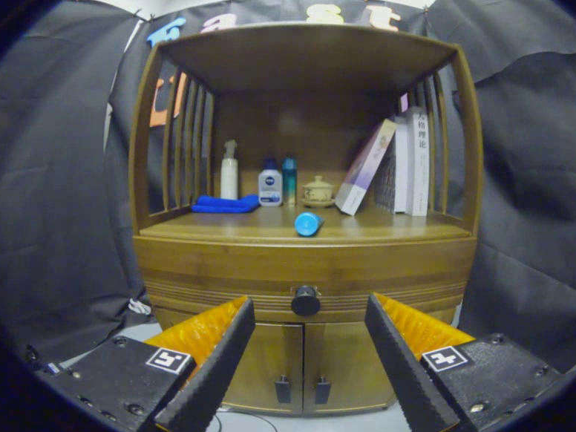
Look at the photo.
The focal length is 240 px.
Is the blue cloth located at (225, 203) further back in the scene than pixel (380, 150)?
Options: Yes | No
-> Yes
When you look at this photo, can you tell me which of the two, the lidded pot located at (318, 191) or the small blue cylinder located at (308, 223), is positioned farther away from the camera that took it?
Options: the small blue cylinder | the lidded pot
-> the lidded pot
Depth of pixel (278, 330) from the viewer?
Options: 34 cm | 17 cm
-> 34 cm
